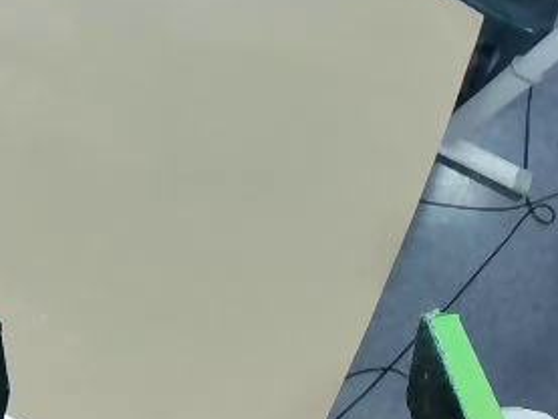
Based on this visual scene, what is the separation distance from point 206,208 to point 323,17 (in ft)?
0.79

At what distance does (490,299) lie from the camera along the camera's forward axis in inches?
65.84

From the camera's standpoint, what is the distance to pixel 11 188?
2.137 ft

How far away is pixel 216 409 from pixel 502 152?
1304 mm

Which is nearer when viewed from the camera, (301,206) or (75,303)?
(75,303)

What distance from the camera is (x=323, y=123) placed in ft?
2.38

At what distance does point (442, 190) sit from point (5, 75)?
4.032 ft

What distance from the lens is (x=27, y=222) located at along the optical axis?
2.127 feet

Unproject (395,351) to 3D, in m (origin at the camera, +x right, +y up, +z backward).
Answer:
(0.263, -0.321, -1.609)

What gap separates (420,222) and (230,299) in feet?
3.53

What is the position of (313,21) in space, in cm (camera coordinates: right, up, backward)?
(3.8, 19.6, -74.7)

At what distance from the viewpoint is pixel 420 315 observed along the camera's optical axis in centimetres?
163.5

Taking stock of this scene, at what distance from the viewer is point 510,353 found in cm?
165.4

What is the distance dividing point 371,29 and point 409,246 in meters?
0.97

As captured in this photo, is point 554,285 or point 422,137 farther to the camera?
point 554,285

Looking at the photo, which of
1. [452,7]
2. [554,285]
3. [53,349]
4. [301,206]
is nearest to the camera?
[53,349]

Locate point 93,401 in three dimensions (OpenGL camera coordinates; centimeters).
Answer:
(-16.3, -17.6, -62.8)

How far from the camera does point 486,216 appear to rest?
5.620 ft

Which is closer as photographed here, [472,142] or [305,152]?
[305,152]

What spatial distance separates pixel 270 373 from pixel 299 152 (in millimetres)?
215

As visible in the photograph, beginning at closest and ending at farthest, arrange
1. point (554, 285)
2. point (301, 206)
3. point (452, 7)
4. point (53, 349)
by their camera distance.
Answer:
point (53, 349)
point (301, 206)
point (452, 7)
point (554, 285)

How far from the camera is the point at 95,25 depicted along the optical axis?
0.70 m

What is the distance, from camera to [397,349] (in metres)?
1.61
